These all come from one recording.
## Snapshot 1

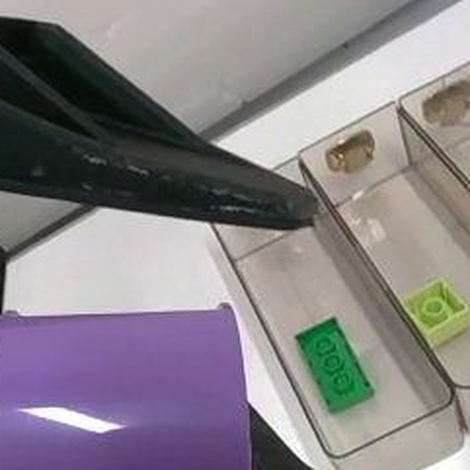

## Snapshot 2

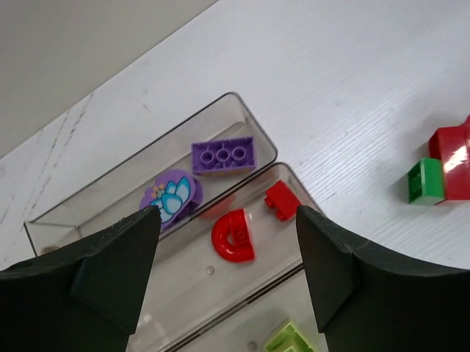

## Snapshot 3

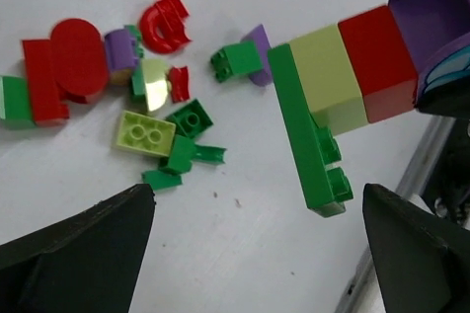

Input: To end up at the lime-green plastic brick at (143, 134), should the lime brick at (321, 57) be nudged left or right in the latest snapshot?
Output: left
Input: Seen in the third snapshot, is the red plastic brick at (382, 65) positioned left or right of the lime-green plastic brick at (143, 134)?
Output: right
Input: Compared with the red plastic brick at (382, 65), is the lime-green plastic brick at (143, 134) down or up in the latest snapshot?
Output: down
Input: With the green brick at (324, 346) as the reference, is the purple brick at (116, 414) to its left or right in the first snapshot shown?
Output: left
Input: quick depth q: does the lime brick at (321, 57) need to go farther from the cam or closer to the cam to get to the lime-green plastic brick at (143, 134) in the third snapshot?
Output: farther
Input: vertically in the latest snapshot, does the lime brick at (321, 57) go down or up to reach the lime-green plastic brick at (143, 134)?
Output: down
